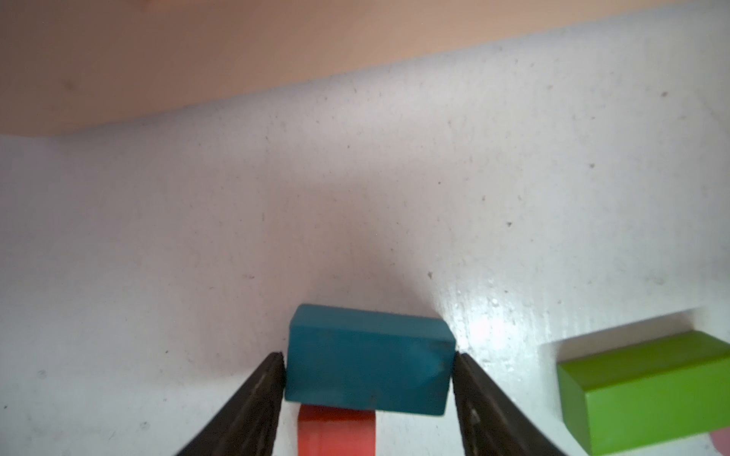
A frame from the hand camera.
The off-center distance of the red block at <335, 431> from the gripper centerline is 1.1 cm left.
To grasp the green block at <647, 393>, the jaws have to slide right.
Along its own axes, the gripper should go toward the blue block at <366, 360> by 0.0 cm left and 0.9 cm up.
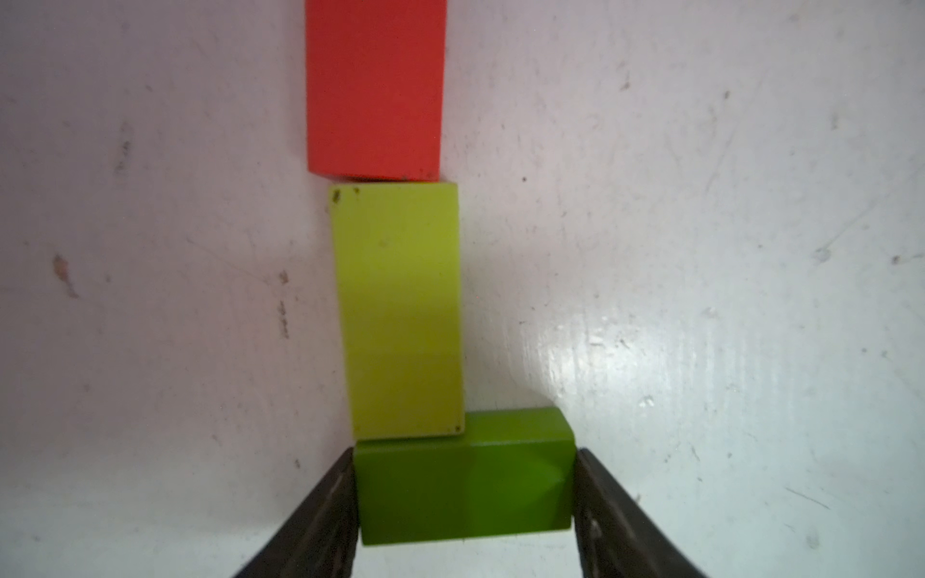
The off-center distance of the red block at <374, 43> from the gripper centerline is 1.9 cm left.
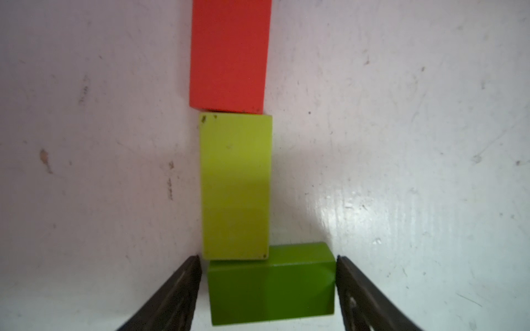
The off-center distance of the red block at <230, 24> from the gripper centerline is 1.3 cm left.
